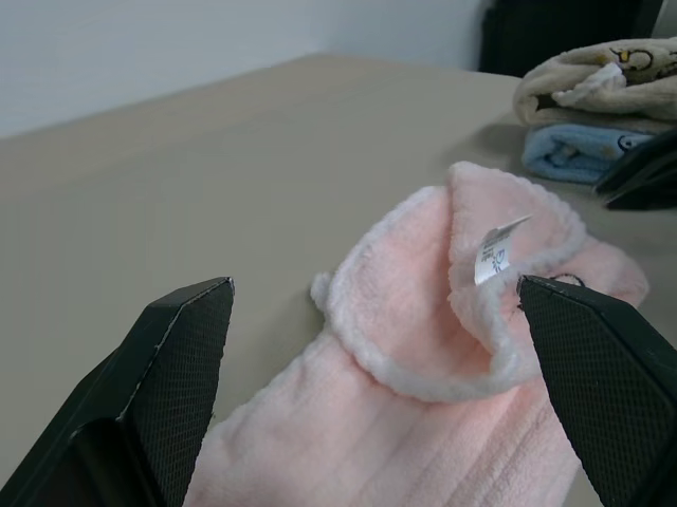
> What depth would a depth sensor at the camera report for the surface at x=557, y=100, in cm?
32.3 cm
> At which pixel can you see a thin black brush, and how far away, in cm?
Not in this picture
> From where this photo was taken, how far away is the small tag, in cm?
20.2 cm
